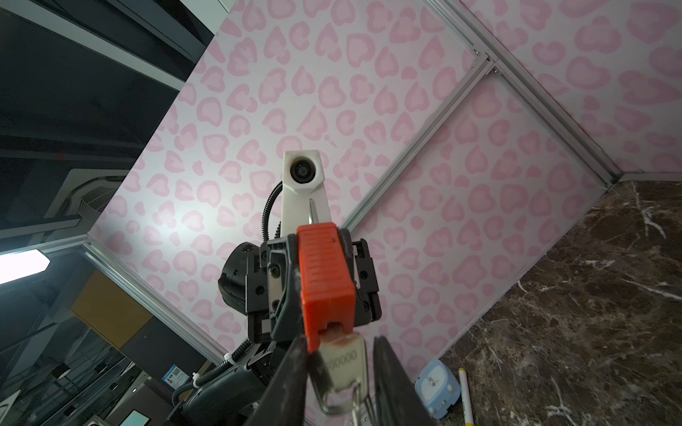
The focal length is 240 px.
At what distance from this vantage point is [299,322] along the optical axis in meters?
0.144

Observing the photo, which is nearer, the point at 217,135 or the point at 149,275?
the point at 217,135

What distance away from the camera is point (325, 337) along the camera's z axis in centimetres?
9.5

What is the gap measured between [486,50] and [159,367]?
123.4 centimetres

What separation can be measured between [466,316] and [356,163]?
500 mm

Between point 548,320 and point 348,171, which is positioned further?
point 348,171

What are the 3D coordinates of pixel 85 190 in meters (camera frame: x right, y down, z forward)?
(-2.138, -0.189, 2.007)

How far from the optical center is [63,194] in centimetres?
187.1

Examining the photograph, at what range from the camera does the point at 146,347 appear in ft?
2.487

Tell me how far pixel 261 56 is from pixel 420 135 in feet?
1.443

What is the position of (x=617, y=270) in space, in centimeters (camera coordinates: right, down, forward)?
(49.2, 9.3, 42.1)

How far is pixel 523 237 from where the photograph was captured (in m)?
0.627

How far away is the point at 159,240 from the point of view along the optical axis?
683mm

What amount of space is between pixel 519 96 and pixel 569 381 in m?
0.548

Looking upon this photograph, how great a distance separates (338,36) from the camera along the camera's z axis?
58.4cm

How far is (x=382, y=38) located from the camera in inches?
22.78

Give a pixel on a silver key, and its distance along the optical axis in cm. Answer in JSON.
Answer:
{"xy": [346, 368], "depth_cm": 8.6}

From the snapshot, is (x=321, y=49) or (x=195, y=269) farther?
(x=195, y=269)
